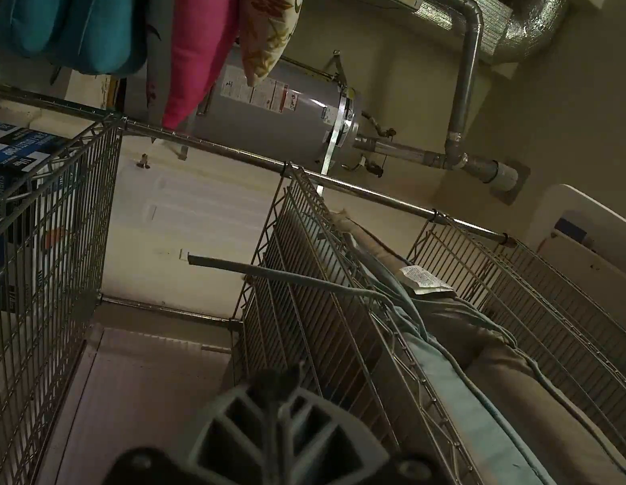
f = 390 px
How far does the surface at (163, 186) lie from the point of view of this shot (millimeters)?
Somewhere near 1829 millimeters.

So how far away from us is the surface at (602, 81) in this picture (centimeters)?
Roughly 214.3 centimeters.

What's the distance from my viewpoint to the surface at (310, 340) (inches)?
Around 21.7 inches.

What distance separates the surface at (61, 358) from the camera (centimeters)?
Close to 69.6 centimeters.

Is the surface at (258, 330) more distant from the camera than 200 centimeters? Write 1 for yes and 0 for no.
0

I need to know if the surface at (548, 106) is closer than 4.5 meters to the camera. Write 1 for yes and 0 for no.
1

